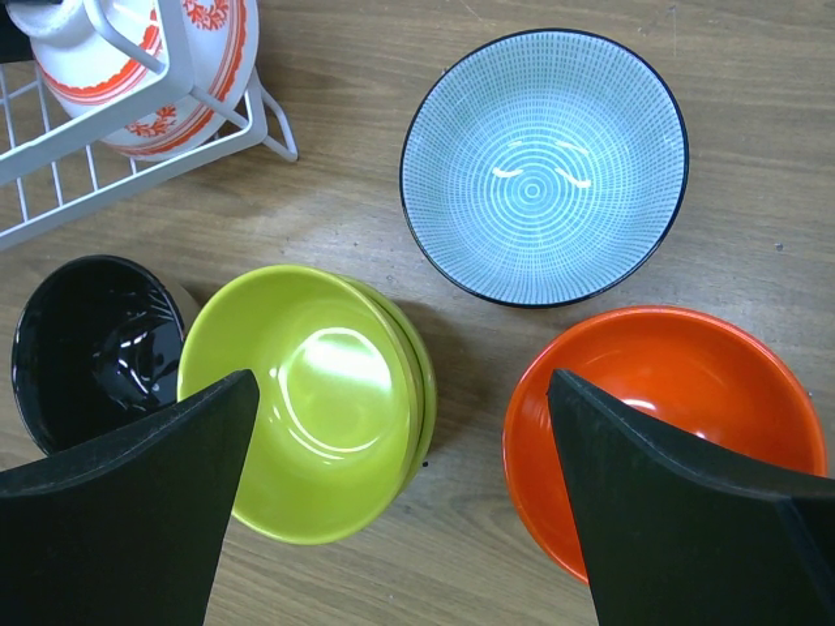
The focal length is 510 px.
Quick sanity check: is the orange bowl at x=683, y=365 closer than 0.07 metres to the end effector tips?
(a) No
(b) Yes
a
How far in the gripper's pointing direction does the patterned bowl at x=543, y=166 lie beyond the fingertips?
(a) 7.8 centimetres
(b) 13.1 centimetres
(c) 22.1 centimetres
b
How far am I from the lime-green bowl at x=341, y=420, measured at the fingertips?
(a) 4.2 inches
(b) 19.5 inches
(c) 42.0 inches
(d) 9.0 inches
a
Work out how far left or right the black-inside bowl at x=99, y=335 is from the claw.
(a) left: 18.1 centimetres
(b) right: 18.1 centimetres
a
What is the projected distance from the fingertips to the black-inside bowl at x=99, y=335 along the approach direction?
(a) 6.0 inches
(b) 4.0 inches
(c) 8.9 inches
b
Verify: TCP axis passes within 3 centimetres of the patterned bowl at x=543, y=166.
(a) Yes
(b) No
b
